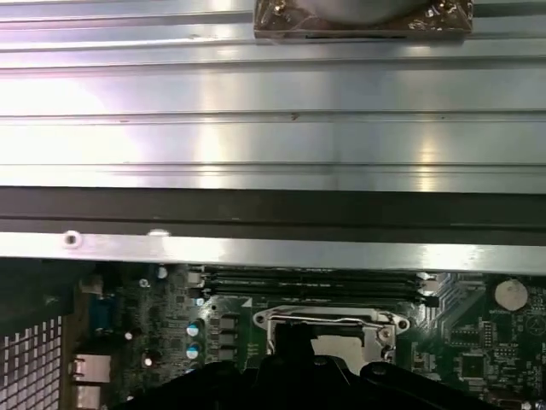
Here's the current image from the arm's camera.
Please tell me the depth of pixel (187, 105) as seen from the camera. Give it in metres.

Approx. 0.273 m.

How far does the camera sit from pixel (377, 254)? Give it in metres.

Approx. 0.081 m.

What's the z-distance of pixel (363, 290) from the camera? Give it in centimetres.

Approx. 22.7 cm.

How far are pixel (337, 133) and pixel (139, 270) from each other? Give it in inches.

Approx. 7.1 in.

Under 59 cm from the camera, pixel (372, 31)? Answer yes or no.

Yes.

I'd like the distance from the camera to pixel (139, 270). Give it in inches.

Approx. 9.5 in.

